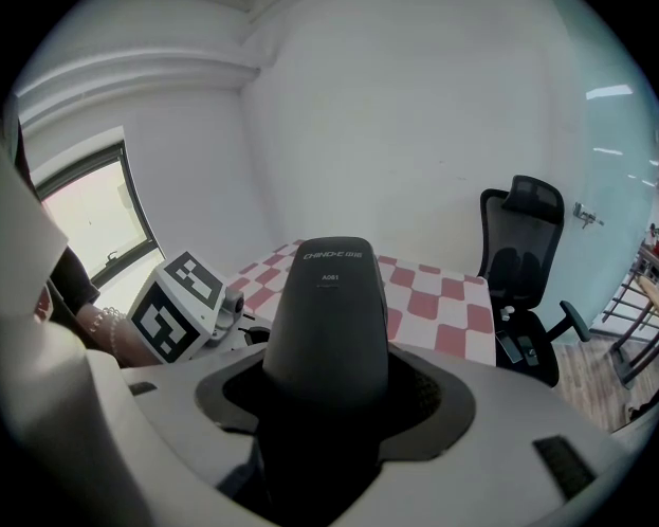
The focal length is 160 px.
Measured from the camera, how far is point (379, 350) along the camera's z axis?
2.64 inches

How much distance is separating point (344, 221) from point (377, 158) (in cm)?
49.4

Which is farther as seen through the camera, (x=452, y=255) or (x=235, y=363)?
(x=452, y=255)

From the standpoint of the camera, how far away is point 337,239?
0.111 metres

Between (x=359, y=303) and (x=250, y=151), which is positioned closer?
(x=359, y=303)

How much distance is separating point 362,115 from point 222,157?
44.50 inches

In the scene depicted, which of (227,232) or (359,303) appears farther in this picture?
(227,232)

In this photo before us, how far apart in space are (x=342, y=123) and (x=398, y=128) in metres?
0.345

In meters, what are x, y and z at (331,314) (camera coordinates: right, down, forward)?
(0.001, 0.026, 0.079)

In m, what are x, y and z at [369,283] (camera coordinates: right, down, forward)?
(0.023, 0.011, 0.090)

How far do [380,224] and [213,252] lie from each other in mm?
1348

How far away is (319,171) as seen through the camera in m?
1.052

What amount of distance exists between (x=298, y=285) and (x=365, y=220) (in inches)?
42.10

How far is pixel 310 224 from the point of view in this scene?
1349 millimetres

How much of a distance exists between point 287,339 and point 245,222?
158.0cm

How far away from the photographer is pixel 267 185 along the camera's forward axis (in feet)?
4.460

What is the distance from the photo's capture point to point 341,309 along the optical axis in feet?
0.262

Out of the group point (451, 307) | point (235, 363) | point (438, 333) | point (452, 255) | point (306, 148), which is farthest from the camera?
point (306, 148)

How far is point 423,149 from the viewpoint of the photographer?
0.679m

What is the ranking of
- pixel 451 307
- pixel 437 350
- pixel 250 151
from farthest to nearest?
pixel 250 151, pixel 451 307, pixel 437 350

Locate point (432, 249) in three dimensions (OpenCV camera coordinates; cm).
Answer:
(66.9, -9.3, 93.3)

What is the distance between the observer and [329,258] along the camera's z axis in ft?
0.333

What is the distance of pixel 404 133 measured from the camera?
2.234ft
